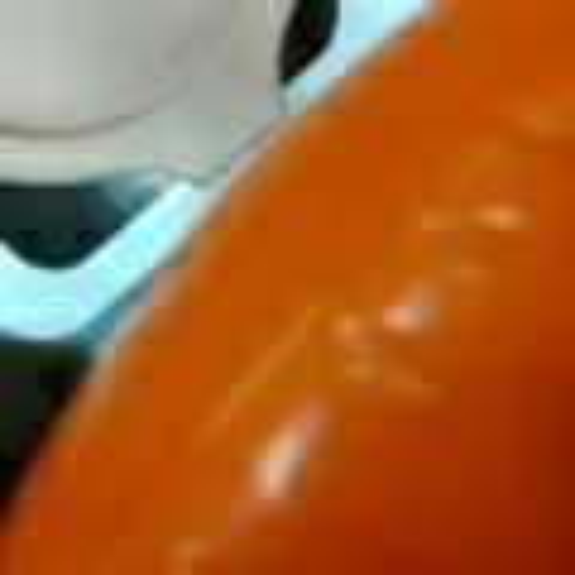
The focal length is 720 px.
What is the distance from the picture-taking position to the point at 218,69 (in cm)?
17.1

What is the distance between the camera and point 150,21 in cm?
17.9

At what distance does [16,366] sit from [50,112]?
0.082 metres

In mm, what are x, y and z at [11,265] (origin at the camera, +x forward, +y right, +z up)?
(210, -86, 13)

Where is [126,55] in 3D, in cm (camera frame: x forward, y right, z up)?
(18.1, -4.5, 6.3)

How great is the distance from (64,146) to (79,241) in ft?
0.120

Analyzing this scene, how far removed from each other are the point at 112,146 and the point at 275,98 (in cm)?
4.1

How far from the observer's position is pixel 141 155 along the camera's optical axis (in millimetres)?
178

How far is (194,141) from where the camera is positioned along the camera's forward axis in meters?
0.177

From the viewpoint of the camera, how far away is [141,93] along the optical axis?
181 millimetres

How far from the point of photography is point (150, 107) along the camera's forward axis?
0.177 metres

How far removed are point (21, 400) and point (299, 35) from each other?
13.4 cm

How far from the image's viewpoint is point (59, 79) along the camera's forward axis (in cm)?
18.4

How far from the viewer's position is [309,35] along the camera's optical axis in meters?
0.194

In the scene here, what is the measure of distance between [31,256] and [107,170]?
46 millimetres

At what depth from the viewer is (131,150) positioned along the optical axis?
0.177 meters

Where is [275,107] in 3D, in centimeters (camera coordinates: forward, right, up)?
(17.5, -0.9, 4.9)

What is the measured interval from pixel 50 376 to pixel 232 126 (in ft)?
0.330
